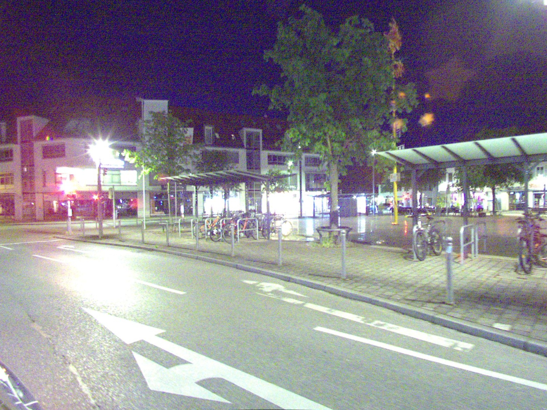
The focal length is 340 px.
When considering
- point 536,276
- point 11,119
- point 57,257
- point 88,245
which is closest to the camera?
point 536,276

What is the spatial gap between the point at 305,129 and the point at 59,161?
43.7 meters

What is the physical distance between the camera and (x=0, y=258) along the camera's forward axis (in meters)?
11.4

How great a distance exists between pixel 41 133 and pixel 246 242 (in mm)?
45411

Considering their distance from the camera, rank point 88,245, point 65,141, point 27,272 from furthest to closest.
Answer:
point 65,141, point 88,245, point 27,272

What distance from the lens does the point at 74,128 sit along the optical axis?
151 feet

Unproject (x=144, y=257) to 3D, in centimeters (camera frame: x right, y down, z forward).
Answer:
(-407, 161, 1076)

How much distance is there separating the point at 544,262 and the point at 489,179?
31743 millimetres

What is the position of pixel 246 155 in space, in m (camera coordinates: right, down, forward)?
(-4.33, -7.80, 54.81)

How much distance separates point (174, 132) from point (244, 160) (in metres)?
35.9

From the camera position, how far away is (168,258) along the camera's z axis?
33.7ft

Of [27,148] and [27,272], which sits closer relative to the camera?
[27,272]

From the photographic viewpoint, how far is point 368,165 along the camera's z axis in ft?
37.9

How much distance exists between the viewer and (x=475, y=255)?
8.52m

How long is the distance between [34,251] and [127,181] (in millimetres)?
34594

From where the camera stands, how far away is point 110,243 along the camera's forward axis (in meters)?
14.8

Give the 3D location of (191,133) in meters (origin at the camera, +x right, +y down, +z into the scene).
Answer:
(-6.85, -5.79, 28.45)

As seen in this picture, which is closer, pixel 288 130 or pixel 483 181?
pixel 288 130

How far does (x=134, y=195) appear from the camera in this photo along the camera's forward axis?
46.3 metres

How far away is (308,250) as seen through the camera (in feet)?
33.0

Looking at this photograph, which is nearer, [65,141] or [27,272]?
[27,272]

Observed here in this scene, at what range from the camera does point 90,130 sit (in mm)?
43650

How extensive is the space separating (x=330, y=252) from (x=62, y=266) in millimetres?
7304
